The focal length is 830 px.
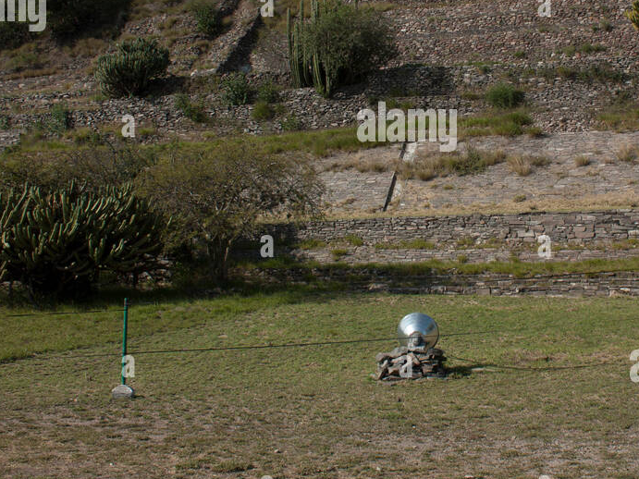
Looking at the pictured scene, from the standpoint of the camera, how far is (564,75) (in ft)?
112

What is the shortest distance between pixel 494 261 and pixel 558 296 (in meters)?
2.54

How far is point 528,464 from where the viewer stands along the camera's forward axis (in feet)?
24.8

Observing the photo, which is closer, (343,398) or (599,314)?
(343,398)

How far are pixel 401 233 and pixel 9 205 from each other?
393 inches

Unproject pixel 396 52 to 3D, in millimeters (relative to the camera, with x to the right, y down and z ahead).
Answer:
(3538, -8673, 38001)

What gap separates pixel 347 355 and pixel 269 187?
9370mm

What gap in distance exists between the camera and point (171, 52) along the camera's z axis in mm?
45272

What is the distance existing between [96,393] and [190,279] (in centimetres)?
1069

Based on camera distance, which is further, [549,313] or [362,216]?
[362,216]

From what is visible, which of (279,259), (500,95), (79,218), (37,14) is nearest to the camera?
(79,218)

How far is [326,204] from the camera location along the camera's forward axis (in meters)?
25.5

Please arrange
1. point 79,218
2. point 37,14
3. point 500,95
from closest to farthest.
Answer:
point 79,218 < point 500,95 < point 37,14

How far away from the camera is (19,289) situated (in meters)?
20.8

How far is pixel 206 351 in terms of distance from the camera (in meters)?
14.3

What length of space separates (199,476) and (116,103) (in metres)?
32.4

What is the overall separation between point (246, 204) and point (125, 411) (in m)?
11.5

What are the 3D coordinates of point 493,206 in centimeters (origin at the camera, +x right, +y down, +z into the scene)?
(527, -98, 2493)

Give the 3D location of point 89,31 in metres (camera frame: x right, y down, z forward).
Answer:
(-13.48, -12.24, 49.87)

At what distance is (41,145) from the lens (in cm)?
3449

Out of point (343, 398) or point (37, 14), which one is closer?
point (343, 398)

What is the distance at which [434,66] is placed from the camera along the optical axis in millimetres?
36923

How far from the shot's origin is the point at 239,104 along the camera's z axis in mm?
36611
